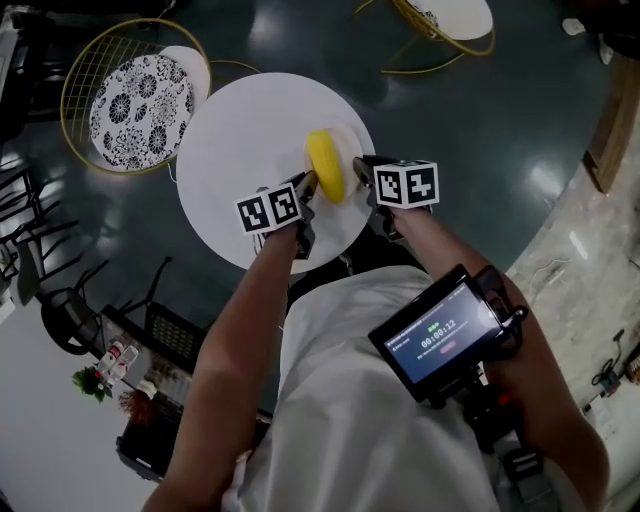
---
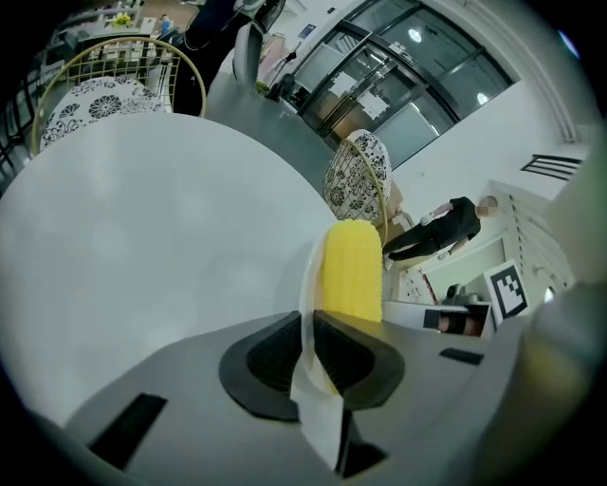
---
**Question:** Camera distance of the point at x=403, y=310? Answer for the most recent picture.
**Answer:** 0.13m.

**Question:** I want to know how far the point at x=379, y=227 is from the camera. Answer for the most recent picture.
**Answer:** 1.97m.

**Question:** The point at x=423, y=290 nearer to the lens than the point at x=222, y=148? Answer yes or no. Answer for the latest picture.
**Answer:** No.

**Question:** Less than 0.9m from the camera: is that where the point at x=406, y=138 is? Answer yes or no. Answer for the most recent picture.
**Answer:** No.

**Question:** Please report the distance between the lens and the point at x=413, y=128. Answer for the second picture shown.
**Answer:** 1.91m.

